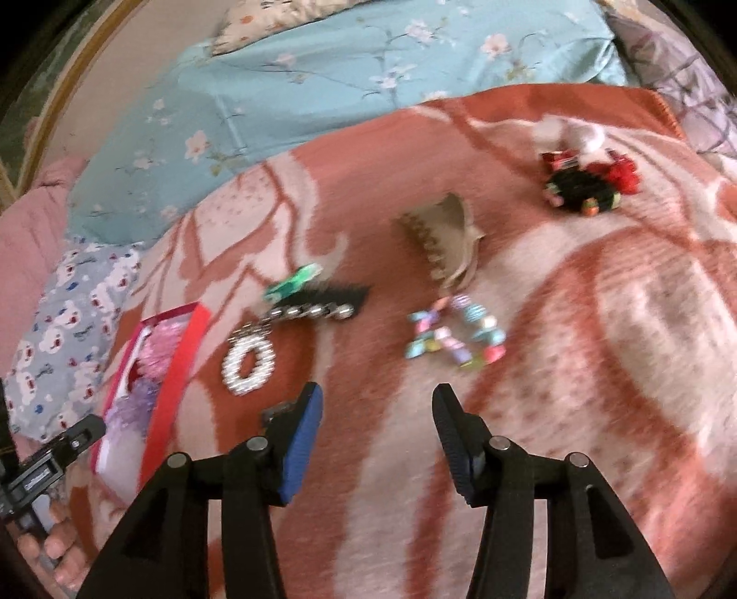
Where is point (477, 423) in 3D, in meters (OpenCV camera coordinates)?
(0.034, 0.036, 0.086)

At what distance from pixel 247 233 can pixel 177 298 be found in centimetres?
17.0

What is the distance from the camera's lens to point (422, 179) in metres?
0.302

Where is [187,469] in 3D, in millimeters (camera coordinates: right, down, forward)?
(-54, 45, 60)

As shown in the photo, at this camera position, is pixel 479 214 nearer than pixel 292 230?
Yes

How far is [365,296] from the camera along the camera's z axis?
9.79 inches

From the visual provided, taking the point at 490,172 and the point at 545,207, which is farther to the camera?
the point at 490,172

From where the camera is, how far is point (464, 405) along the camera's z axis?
0.152 m

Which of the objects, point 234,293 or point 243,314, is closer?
point 243,314

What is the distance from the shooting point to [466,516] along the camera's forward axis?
0.107 meters

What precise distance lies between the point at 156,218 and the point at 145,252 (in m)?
0.120

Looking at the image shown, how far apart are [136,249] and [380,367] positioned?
73.5 centimetres

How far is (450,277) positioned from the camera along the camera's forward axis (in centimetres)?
18.9

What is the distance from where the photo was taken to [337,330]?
0.799 feet

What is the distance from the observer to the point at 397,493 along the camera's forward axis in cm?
13.1

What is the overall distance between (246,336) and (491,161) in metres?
0.333

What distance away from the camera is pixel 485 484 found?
6.5 centimetres

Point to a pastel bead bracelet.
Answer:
(454, 340)

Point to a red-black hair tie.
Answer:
(584,184)
